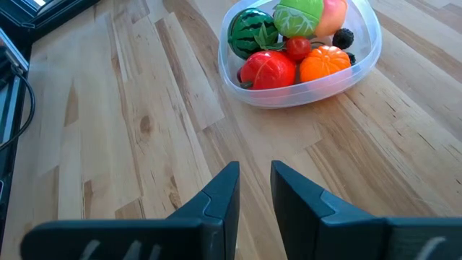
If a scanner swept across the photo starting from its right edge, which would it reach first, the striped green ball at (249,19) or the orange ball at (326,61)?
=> the orange ball
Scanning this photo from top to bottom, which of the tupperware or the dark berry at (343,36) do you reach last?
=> the tupperware
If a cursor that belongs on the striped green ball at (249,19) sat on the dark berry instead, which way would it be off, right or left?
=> right
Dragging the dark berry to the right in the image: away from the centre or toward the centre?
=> away from the centre
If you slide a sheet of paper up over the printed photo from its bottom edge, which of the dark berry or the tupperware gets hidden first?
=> the tupperware
